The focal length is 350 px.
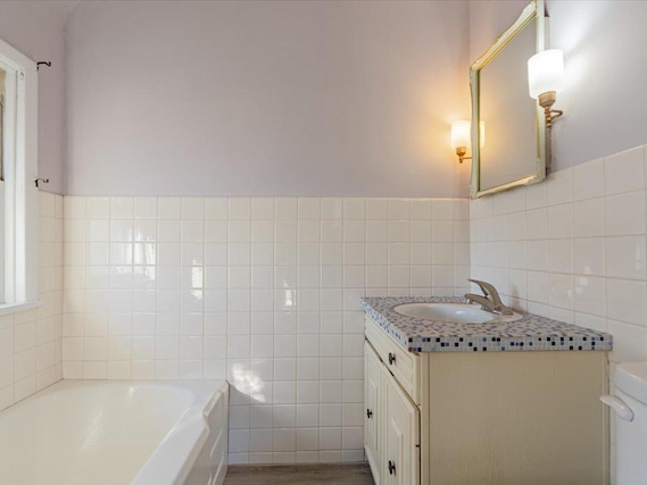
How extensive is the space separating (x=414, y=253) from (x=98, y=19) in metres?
2.09

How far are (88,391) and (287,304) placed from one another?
1.04m

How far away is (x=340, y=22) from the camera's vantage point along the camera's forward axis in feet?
6.22

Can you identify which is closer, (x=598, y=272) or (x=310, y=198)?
(x=598, y=272)

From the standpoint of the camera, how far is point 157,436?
1.61 m

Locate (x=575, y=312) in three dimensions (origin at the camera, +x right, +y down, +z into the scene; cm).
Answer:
(87, 24, 121)

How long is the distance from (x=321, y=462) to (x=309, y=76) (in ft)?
6.75

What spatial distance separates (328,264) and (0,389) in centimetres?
153

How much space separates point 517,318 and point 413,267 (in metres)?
0.64

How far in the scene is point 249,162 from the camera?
1879 mm

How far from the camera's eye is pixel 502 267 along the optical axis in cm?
163

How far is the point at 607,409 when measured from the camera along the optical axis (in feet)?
3.45

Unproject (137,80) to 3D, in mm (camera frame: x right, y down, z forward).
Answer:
(-988, -862, 1857)

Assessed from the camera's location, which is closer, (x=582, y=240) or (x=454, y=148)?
(x=582, y=240)

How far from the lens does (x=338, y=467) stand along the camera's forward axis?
5.98 feet

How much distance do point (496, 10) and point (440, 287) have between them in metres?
1.39

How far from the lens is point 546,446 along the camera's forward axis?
1.05m

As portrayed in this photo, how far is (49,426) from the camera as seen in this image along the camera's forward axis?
1.55m

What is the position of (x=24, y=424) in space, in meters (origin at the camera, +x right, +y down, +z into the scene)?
(-1.26, 0.77, 1.48)

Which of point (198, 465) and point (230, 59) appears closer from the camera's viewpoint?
point (198, 465)

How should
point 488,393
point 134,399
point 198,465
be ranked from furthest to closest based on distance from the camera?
point 134,399
point 198,465
point 488,393

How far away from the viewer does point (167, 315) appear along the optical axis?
6.01 ft

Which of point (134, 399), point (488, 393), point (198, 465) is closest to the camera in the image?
point (488, 393)
